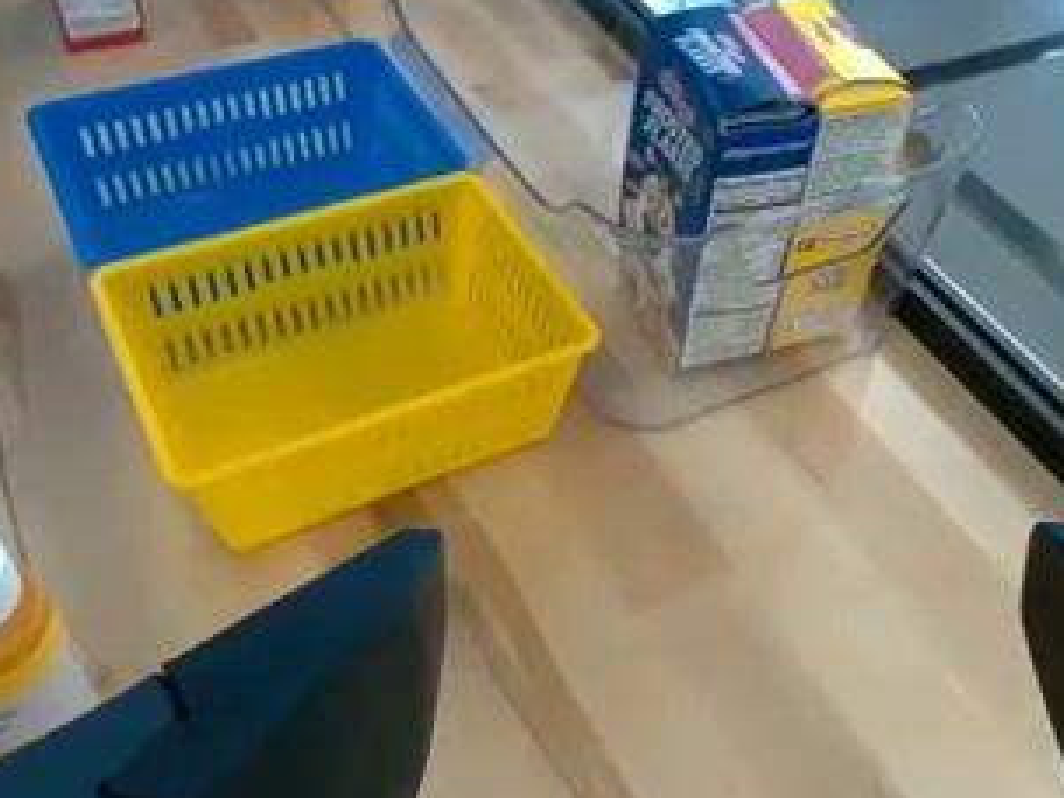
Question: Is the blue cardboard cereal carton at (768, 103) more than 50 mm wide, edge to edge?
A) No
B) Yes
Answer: B

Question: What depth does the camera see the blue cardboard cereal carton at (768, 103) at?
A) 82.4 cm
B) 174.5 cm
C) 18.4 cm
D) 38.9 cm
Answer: D

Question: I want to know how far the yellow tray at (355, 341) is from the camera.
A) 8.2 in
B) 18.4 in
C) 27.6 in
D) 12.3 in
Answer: B

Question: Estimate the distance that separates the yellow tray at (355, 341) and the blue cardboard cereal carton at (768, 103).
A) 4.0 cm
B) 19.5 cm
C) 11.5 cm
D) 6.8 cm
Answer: B

